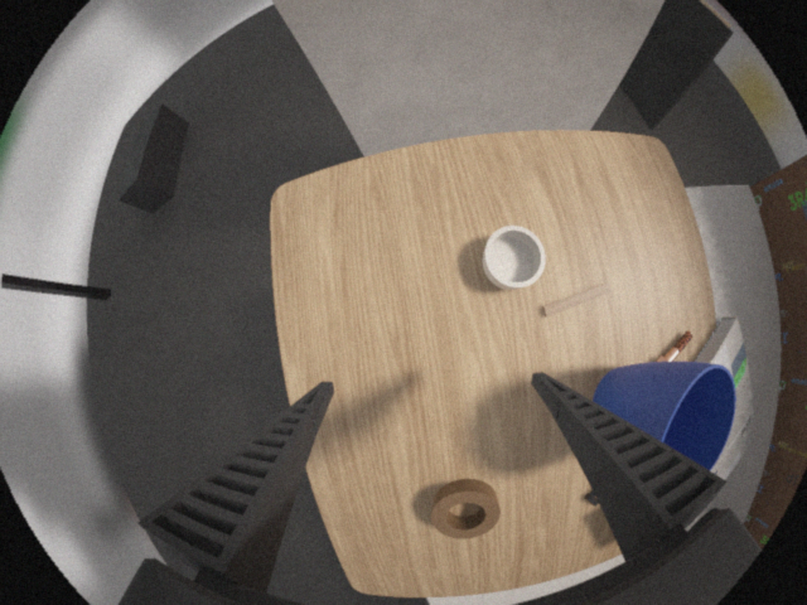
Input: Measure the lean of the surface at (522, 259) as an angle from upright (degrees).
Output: About 90°.
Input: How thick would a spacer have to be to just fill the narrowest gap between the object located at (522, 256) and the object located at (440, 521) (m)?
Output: About 0.15 m.
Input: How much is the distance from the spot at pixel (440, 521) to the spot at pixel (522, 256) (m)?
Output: About 0.22 m.
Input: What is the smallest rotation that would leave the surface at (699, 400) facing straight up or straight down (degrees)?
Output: About 85°.
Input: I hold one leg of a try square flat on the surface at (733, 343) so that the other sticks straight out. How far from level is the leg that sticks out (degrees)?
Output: About 89°.
